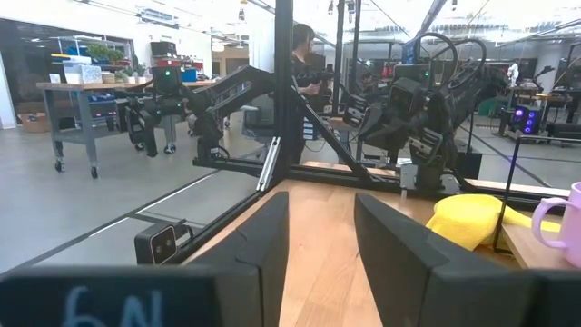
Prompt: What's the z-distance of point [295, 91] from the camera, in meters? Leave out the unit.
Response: 0.714

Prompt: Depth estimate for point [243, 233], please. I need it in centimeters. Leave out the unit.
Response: 7.5

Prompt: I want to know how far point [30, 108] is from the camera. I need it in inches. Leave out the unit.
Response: 172.0

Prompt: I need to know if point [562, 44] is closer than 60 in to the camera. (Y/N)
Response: N

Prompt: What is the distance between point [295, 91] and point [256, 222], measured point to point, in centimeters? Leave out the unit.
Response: 66.1

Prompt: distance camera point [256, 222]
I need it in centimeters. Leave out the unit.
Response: 8.3

